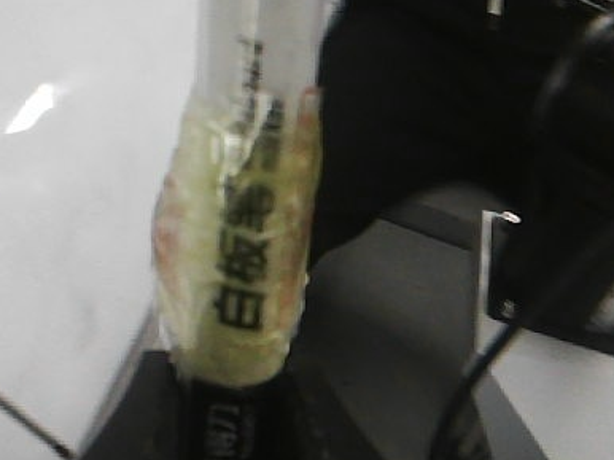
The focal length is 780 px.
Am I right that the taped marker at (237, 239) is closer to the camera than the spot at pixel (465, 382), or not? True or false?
True.

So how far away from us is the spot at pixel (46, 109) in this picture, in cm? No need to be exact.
From where the picture was taken, the spot at pixel (46, 109) is about 26 cm away.

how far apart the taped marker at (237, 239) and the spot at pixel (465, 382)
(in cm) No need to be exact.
Taking depth into account, the taped marker at (237, 239) and the spot at pixel (465, 382) are 30 cm apart.

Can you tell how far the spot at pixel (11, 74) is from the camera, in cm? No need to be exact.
The depth of the spot at pixel (11, 74) is 25 cm.

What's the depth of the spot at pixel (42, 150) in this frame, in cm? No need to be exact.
The camera is separated from the spot at pixel (42, 150) by 25 cm.

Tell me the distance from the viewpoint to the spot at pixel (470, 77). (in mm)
The spot at pixel (470, 77) appears at a camera distance of 931 mm.

